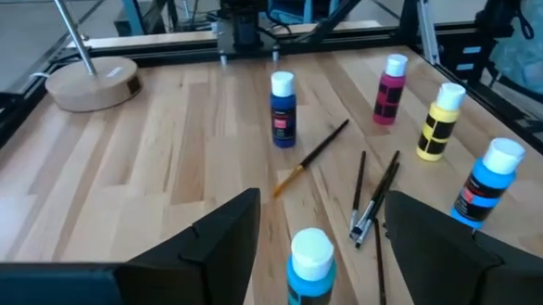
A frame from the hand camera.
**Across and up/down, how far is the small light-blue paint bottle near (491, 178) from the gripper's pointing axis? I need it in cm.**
16.3 centimetres right, 5.5 centimetres down

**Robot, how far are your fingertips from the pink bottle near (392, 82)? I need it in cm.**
About 34.1 centimetres

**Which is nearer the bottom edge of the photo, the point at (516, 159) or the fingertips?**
The fingertips

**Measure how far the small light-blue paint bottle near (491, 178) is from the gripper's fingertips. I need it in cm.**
About 22.8 centimetres

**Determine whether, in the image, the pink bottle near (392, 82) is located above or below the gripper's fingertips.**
Above

